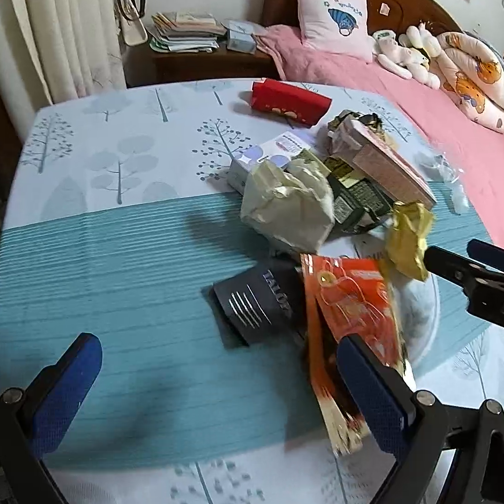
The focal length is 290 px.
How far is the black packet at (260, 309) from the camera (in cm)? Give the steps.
Real size ≈ 6.0 cm
Edges: (252, 266), (267, 339)
Size in the image = √((267 - 252)² + (339 - 266)²) = 75 px
Distance = focal length × real size / size in the image = 290 × 6.0 / 75 = 23.2 cm
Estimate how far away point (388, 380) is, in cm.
7.3
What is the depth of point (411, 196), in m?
0.26
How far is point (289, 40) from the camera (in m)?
0.85
